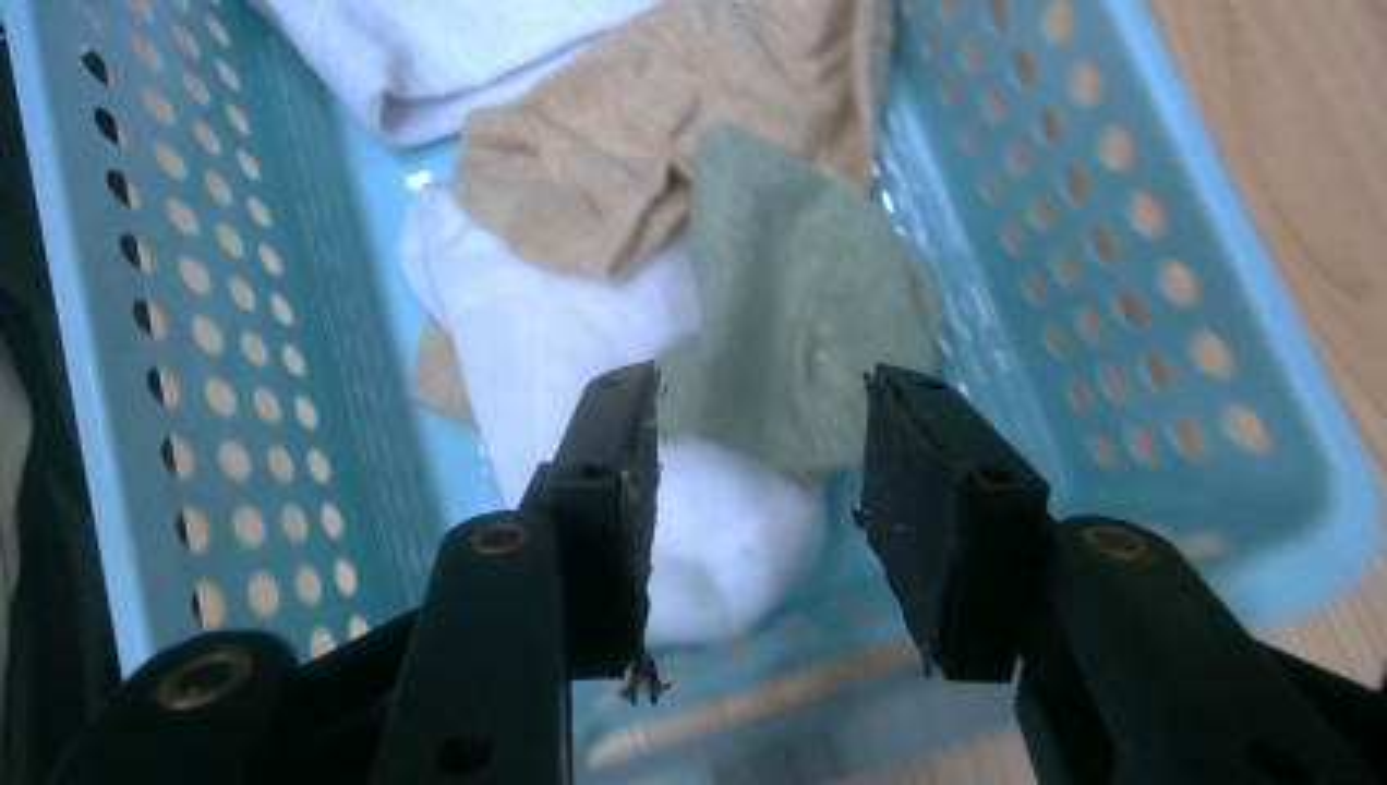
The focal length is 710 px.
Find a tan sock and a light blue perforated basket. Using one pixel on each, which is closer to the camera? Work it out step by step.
Tan sock: at (574, 161), depth ≈ 20.0 cm
Light blue perforated basket: at (282, 482), depth ≈ 16.9 cm
Compare the depths: 16.9 < 20.0
Closer to the camera: light blue perforated basket
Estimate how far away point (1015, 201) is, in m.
0.182
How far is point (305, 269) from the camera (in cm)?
21.0
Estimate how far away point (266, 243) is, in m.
0.196
